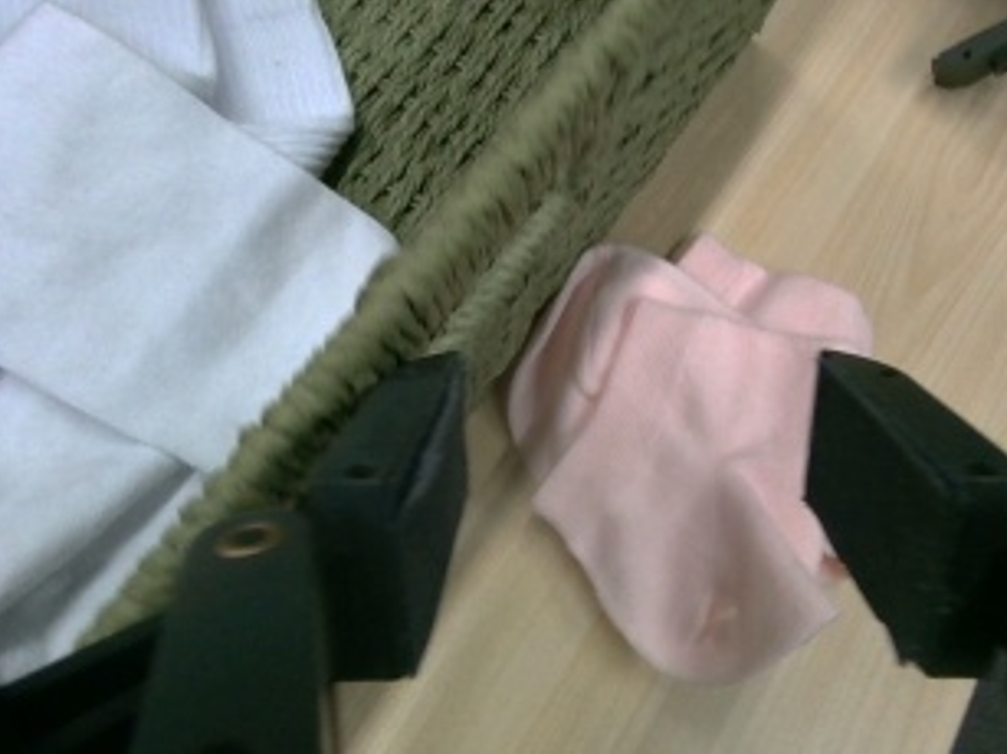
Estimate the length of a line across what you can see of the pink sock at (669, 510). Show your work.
Real span ≈ 13.2 cm
Edges: (648, 661), (708, 236)
Span in the image = √((708 − 648)² + (661 − 236)²) = 429 px
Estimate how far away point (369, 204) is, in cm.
21.5
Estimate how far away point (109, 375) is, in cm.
16.4
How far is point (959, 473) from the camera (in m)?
0.07
